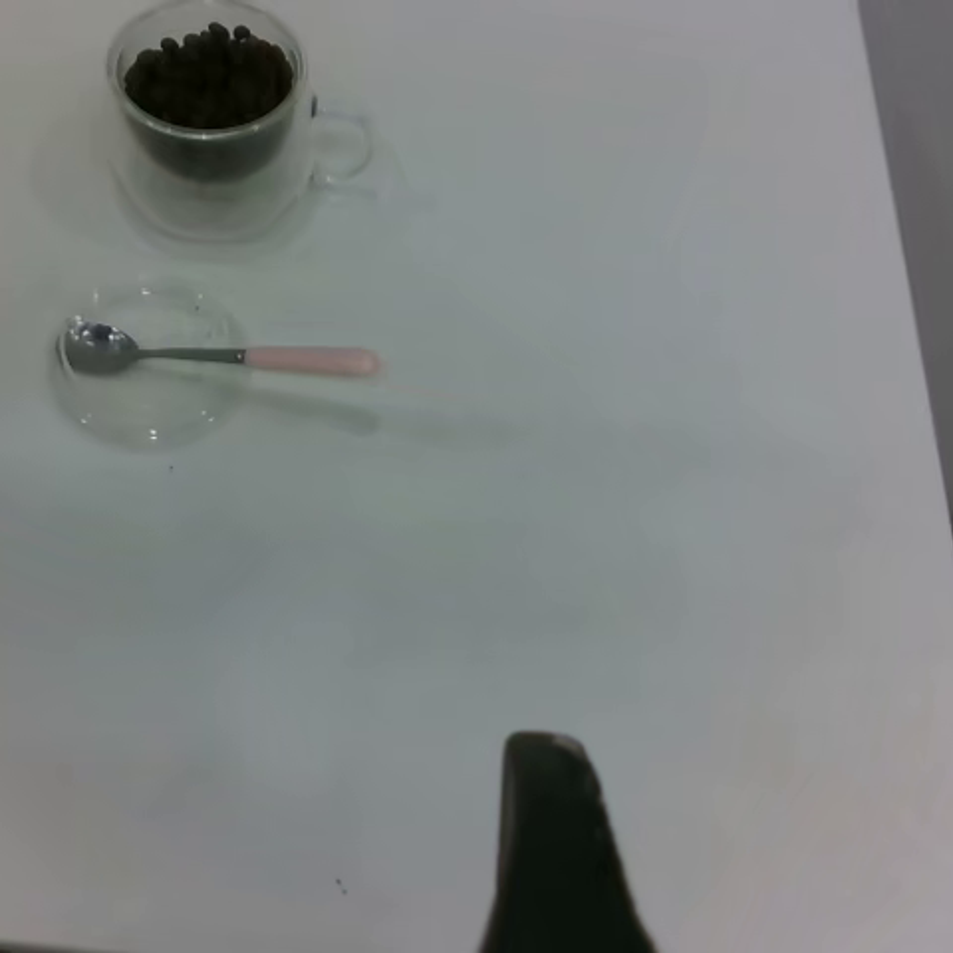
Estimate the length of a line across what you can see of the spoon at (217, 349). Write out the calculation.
Real span ≈ 13.7 cm
Opposite edges: (64, 348), (368, 350)
Span in the image = √((368 - 64)² + (350 - 348)²) = 304 px
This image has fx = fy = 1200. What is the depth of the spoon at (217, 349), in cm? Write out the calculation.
Depth = focal length · real span / span in the image = 1200 · 13.7 / 304 = 54.1 cm
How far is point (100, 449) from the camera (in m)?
0.522
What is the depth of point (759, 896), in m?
0.448
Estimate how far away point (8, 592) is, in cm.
48.9
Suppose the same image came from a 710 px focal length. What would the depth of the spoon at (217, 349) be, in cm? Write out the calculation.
Depth = focal length · real span / span in the image = 710 · 13.7 / 304 = 32.0 cm
